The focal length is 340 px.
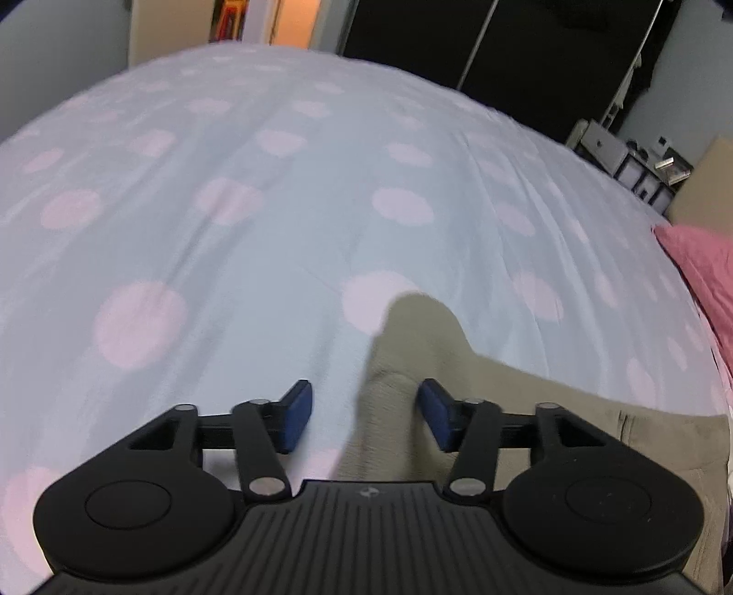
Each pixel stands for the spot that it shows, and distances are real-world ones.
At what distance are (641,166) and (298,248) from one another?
4.983ft

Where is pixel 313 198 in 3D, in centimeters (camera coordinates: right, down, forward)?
(-5.1, -10.1, 30.5)

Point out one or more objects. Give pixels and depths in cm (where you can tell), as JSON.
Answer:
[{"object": "dotted bed sheet", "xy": [275, 229], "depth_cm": 26.6}, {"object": "peak", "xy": [412, 339]}, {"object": "beige fleece garment", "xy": [527, 407]}]

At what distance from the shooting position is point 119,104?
360mm

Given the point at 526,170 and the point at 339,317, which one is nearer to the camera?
the point at 339,317

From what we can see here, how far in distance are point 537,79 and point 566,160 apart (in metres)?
1.009

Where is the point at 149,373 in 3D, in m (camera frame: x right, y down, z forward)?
(-0.125, 0.038, 0.165)

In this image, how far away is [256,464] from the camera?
68 mm

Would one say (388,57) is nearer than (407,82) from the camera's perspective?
No

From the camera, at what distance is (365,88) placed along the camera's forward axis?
60.8cm

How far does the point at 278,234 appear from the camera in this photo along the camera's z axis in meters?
0.263

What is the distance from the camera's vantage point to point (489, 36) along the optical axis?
1240 mm

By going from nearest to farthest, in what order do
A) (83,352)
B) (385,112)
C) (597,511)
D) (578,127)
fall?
(597,511) < (83,352) < (385,112) < (578,127)

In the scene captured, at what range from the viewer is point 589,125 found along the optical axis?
4.264 ft

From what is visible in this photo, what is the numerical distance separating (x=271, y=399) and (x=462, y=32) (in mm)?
1859

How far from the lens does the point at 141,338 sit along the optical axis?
176 millimetres

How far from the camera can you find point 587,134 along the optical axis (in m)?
1.314

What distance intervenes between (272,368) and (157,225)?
156mm
